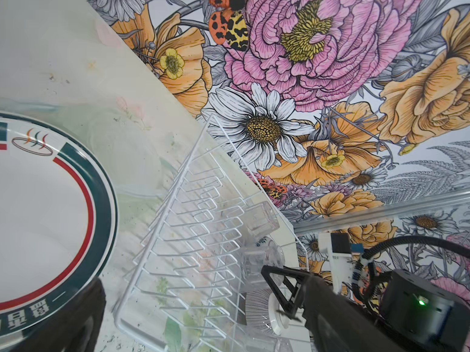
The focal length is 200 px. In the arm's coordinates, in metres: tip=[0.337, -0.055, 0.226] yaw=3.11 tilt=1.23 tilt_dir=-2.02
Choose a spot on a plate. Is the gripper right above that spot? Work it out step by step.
Plate: at (20, 200)
Spot straight below the gripper: (46, 307)
Gap right in the image ~ -0.061 m
Gap up in the image ~ 0.085 m
Image right, in the arm's axes = (cos(yaw), sin(yaw)) = (cos(3.11), sin(3.11)) = (-1.000, 0.032)
Image up, in the arm's axes = (-sin(yaw), cos(yaw)) = (-0.032, -1.000)
Move = gap right * image right + gap up * image up = -0.061 * (-1.000, 0.032) + 0.085 * (-0.032, -1.000) = (0.058, -0.087) m
Target = tip + move = (0.337, -0.055) + (0.058, -0.087) = (0.395, -0.142) m
Length of the move = sqrt(0.058**2 + (-0.087)**2) = 0.105 m
Lined up (within 0.02 m)? 0.105 >= 0.02, so no
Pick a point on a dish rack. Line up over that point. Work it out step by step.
Dish rack: at (180, 308)
Spot straight below the gripper: (46, 307)
Gap right in the image ~ 0.184 m
Gap up in the image ~ 0.003 m
Image right, in the arm's axes = (cos(yaw), sin(yaw)) = (cos(3.11), sin(3.11)) = (-1.000, 0.032)
Image up, in the arm's axes = (-sin(yaw), cos(yaw)) = (-0.032, -1.000)
Move = gap right * image right + gap up * image up = 0.184 * (-1.000, 0.032) + 0.003 * (-0.032, -1.000) = (-0.184, 0.003) m
Target = tip + move = (0.337, -0.055) + (-0.184, 0.003) = (0.153, -0.052) m
Length of the move = sqrt((-0.184)**2 + 0.003**2) = 0.184 m
Lined up before the move (within 0.02 m)? 0.184 >= 0.02, so no
